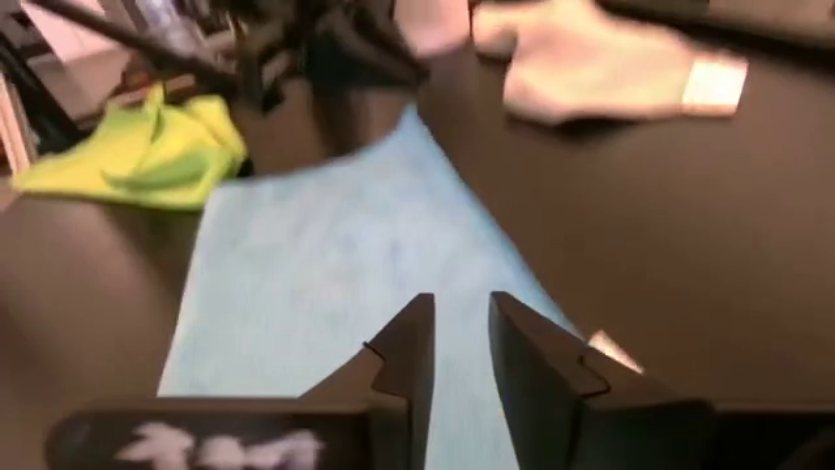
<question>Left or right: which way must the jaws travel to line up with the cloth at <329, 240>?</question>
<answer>Left</answer>
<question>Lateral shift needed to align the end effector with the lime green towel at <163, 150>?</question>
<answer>Left by 257 mm</answer>
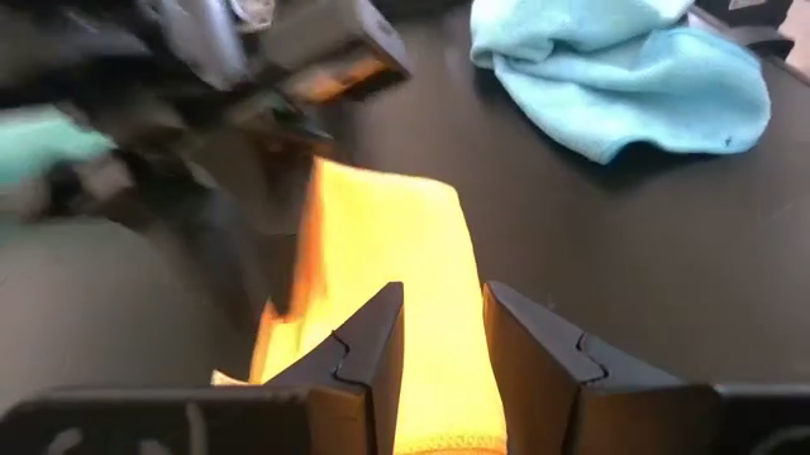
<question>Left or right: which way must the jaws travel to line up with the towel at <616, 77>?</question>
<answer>Right</answer>
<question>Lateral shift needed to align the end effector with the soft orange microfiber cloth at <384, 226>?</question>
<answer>Left by 23 mm</answer>
